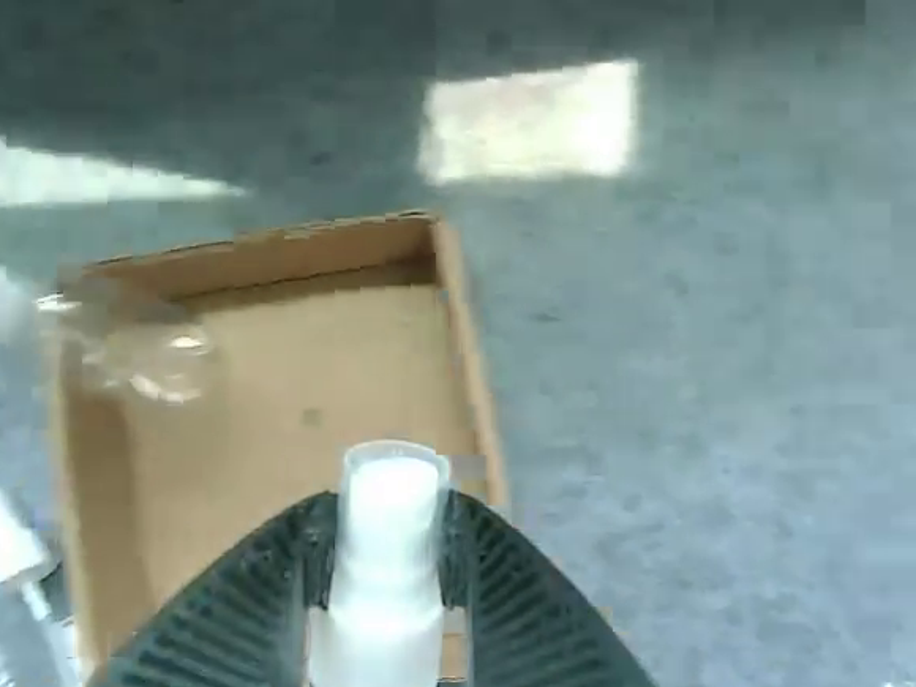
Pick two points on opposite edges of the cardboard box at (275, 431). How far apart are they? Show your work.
Physical size ~ 15.1 cm
Opposite edges: (59, 471), (488, 393)
Apparent size = sqrt((488 - 59)**2 + (471 - 393)**2) = 436 px
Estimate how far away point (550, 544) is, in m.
0.27
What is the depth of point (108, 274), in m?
0.26
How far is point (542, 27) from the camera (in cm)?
28.4
